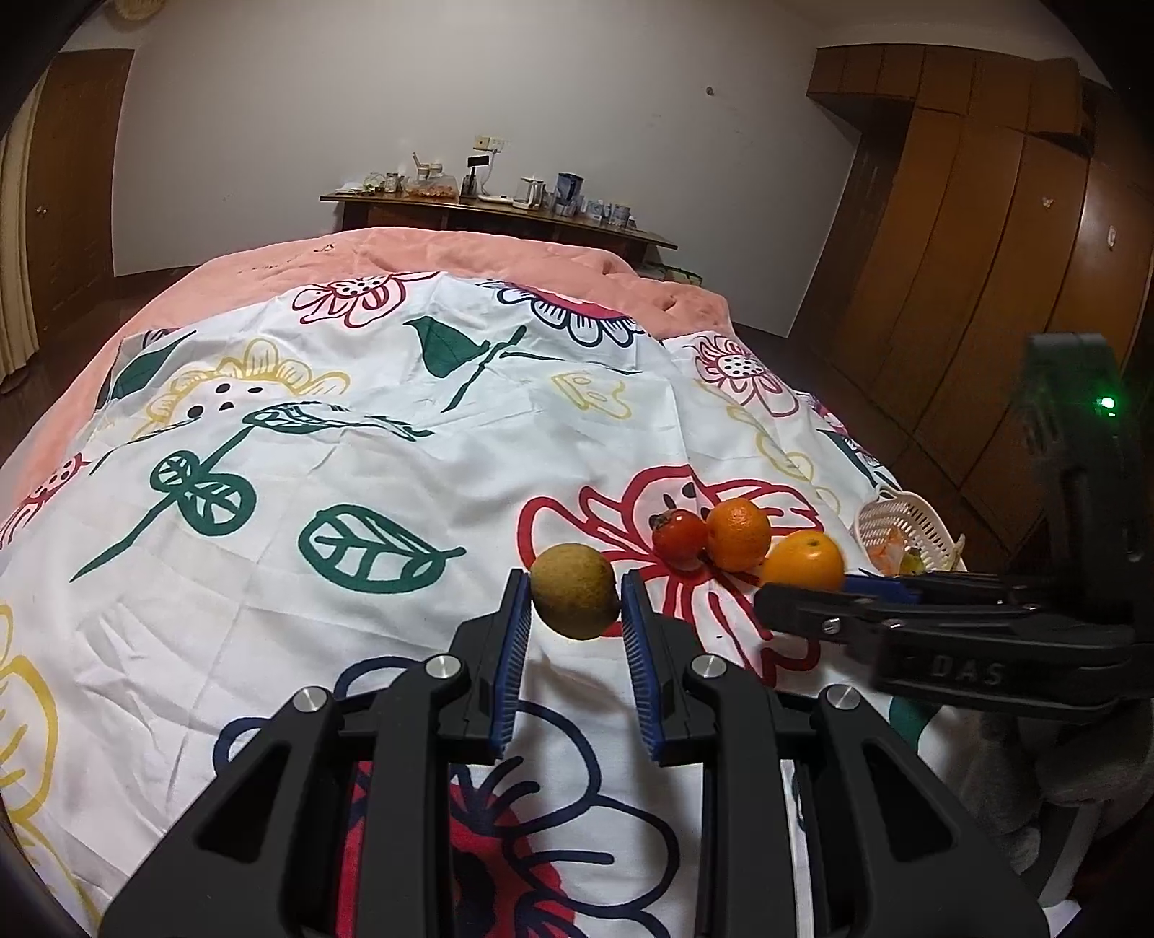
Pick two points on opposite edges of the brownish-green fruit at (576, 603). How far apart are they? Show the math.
True size ≈ 2.8 cm
Endpoints: (565, 543), (583, 640)
Size in the image = √((583 − 565)² + (640 − 543)²) = 99 px
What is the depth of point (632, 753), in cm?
12.3
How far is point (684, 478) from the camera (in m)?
0.28
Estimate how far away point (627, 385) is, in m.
0.34
